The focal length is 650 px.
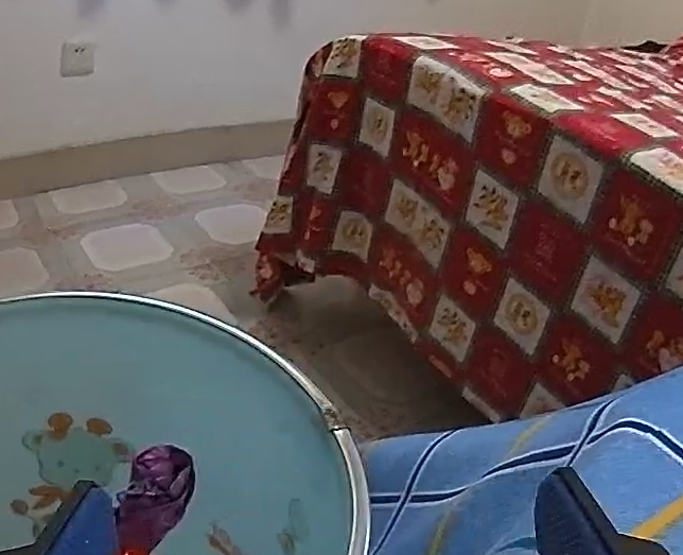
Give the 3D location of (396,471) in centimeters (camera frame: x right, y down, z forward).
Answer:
(3.7, 13.0, 42.8)

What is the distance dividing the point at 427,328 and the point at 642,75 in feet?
2.197

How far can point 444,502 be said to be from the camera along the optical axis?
13.98 inches

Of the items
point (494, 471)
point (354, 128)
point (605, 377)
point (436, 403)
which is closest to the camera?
point (494, 471)

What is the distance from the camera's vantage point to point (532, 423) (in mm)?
372

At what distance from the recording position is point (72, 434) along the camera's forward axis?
311 millimetres

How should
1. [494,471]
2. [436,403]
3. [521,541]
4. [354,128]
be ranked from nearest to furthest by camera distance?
1. [521,541]
2. [494,471]
3. [354,128]
4. [436,403]

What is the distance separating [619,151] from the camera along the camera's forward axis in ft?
2.160

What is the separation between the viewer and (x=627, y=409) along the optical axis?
10.56 inches

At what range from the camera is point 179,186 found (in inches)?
68.27

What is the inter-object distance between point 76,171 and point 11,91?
300 mm

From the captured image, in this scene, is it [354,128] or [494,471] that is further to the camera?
[354,128]

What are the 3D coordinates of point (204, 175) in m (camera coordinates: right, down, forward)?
(-0.386, -0.290, 1.812)

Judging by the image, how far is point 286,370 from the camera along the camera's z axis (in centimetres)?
25.5

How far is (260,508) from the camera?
0.287m

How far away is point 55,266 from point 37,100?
1.570 feet

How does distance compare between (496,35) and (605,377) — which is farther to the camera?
(496,35)

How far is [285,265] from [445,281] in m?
0.420

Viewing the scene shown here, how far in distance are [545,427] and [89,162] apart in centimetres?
158.7

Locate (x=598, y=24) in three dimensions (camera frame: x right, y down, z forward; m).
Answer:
(1.130, -1.115, 2.574)

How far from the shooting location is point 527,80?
2.757 ft

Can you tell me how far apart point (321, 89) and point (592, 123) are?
18.76 inches

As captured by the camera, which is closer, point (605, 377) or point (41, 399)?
point (41, 399)
